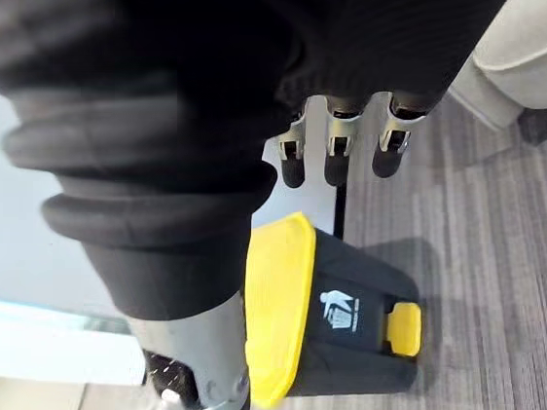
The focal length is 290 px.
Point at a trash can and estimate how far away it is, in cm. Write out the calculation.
Pixel: (333, 315)
Edge pixels: (321, 232), (340, 393)
Apparent span = √((340 − 321)² + (393 − 232)²) = 162 px
Actual span ≈ 28.8 cm
Distance = focal length × actual span ÷ apparent span = 290 × 28.8 ÷ 162 = 51.6 cm
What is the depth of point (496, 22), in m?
0.33
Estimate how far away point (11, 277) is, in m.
0.53
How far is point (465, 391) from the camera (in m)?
0.56
